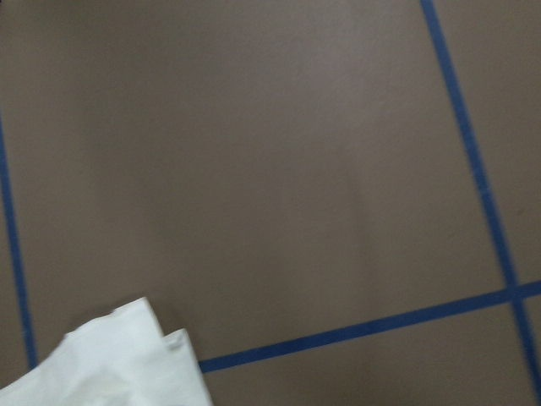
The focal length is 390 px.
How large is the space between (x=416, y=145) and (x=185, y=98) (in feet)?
0.655

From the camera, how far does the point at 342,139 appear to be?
323 millimetres

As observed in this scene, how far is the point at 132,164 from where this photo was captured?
0.343 m

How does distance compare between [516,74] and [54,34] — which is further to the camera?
[54,34]

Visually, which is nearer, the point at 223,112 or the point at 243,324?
the point at 243,324

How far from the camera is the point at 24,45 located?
37.0 cm

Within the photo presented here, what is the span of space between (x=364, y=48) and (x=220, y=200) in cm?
17.7

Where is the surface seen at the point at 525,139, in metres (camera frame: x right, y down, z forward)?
(0.199, -0.049, 0.305)

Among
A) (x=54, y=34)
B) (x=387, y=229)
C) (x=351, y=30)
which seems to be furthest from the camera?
(x=54, y=34)

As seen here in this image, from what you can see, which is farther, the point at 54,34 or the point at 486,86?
the point at 54,34

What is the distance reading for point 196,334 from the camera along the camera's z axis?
0.319 metres

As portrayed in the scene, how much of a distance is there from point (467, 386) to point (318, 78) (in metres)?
0.268

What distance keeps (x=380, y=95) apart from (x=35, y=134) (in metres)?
0.309

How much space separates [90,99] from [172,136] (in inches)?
3.43

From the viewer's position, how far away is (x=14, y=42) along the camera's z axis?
37.2cm

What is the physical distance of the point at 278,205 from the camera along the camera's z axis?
0.323 metres

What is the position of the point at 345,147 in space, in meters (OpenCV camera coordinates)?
(0.061, -0.045, 0.322)

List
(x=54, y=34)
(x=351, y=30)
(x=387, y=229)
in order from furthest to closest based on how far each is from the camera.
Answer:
1. (x=54, y=34)
2. (x=351, y=30)
3. (x=387, y=229)

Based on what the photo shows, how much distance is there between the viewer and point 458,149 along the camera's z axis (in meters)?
0.311

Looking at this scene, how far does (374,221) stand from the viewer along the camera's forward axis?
31.2 cm

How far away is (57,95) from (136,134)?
8.8 centimetres

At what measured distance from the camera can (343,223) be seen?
0.315 metres

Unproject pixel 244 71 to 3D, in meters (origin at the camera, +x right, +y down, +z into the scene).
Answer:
(-0.023, -0.113, 0.340)
